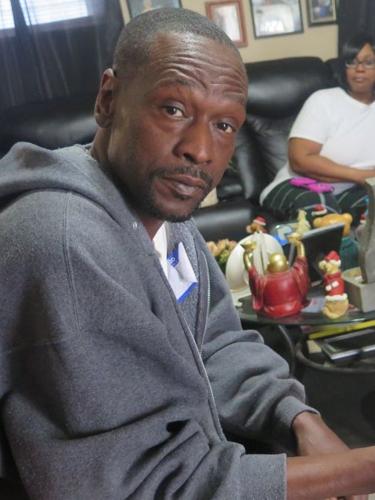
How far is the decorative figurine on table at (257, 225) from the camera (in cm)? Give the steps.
Edge pixels: (246, 226), (266, 226)
Actual size: about 6.7 cm
Apparent size = 266 - 246 = 20 px
Focal length: about 660 px
Distance = focal length * actual size / apparent size = 660 * 6.7 / 20 = 221.1 cm
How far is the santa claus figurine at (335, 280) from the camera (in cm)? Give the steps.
Edge pixels: (331, 251), (337, 318)
Actual size: about 18.8 cm
Apparent size = sqrt((337 - 331)^2 + (318 - 251)^2) = 67 px
Distance = focal length * actual size / apparent size = 660 * 18.8 / 67 = 185.2 cm
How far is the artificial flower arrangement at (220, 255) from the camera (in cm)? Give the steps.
Edge pixels: (223, 238), (223, 272)
Actual size: about 11.6 cm
Apparent size = 272 - 238 = 34 px
Distance = focal length * actual size / apparent size = 660 * 11.6 / 34 = 225.2 cm
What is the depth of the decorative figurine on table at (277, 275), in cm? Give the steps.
Edge pixels: (258, 245), (273, 318)
Actual size: about 20.9 cm
Apparent size = sqrt((273 - 258)^2 + (318 - 245)^2) = 75 px
Distance = focal length * actual size / apparent size = 660 * 20.9 / 75 = 183.9 cm
